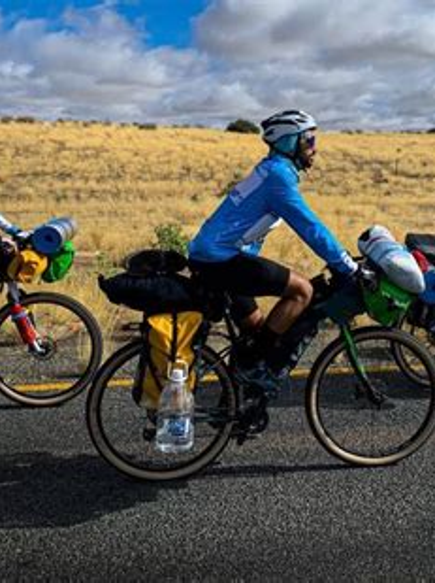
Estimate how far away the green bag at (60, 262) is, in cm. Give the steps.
Edges: (70, 241), (49, 283)
Real size ≈ 36.0 cm
Apparent size = √((70 - 49)² + (283 - 241)²) = 47 px
Focal length ≈ 750 px
Distance = focal length · real size / apparent size = 750 · 36.0 / 47 = 574.5 cm
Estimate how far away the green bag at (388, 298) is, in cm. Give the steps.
Edges: (363, 292), (403, 317)
Real size ≈ 28.1 cm
Apparent size = √((403 - 363)² + (317 - 292)²) = 47 px
Distance = focal length · real size / apparent size = 750 · 28.1 / 47 = 448.4 cm
